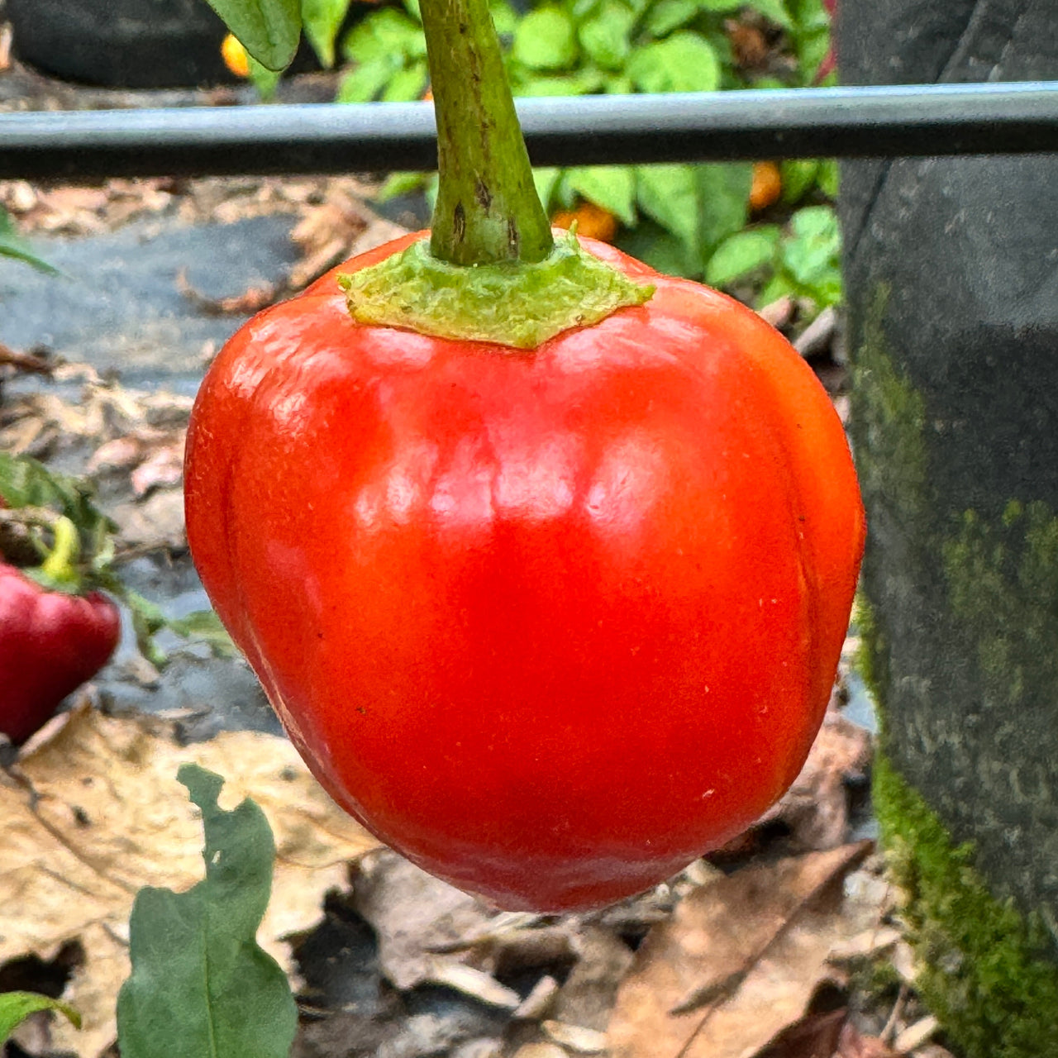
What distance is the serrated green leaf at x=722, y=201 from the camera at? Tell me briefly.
849 mm, roughly.

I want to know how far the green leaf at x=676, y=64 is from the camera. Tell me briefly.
Somewhere near 864 mm.

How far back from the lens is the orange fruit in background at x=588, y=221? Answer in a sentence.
The camera is 880 mm from the orange fruit in background at x=588, y=221.

